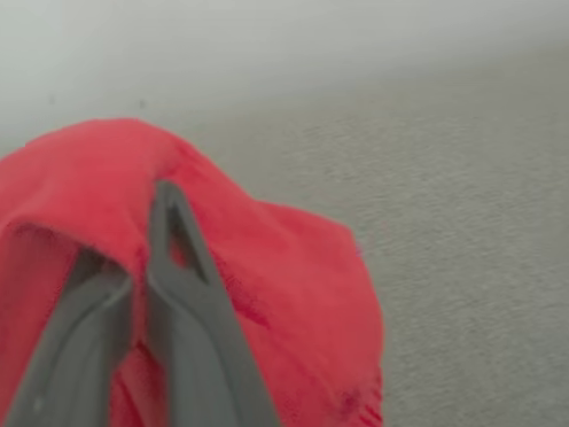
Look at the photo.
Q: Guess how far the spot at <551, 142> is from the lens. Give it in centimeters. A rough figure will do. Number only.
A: 39
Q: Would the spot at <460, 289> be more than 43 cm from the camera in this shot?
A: No.
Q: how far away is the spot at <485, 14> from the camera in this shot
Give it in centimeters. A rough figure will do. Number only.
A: 64
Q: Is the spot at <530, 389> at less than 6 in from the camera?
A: No.
